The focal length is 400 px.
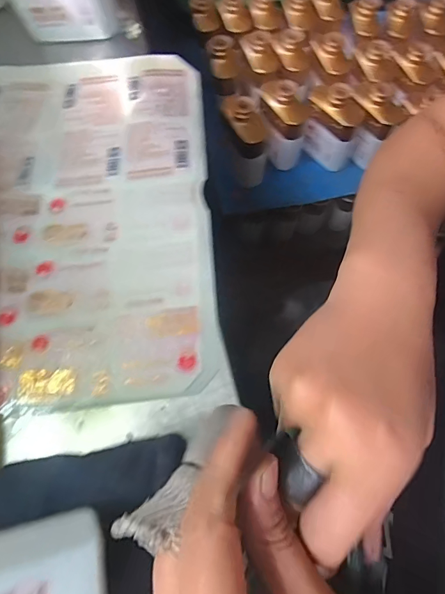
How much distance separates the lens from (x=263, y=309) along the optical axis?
1.520 feet

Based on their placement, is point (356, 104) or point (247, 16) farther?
point (247, 16)

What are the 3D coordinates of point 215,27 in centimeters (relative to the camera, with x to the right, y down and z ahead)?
(-1.5, -55.9, 75.7)

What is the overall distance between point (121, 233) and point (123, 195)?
47 mm

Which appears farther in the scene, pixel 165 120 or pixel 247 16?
pixel 247 16

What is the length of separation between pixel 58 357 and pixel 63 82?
1.080 ft

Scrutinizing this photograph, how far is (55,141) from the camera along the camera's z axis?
43.6 centimetres

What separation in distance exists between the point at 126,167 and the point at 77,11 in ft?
0.693

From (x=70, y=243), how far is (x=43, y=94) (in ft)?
0.691

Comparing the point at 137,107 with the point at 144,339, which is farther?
the point at 137,107

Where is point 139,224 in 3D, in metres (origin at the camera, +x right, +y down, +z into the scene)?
(-0.082, -0.075, 0.395)

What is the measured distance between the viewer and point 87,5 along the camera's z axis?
0.435 m

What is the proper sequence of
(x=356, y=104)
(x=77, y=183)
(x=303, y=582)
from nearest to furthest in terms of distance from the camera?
(x=303, y=582), (x=77, y=183), (x=356, y=104)

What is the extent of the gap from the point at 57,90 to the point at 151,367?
1.156ft

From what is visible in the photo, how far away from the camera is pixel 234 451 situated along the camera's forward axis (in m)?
0.158

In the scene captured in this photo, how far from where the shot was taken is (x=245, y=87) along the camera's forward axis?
730 millimetres

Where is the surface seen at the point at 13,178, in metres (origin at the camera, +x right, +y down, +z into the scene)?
(-0.219, -0.128, 0.420)

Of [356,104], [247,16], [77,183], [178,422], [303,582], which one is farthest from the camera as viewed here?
[247,16]

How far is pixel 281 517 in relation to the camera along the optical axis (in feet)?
0.528

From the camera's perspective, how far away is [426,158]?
24.7 cm

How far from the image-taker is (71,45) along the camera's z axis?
19.27 inches

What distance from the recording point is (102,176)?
0.417 meters

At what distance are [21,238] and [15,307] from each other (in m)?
0.071
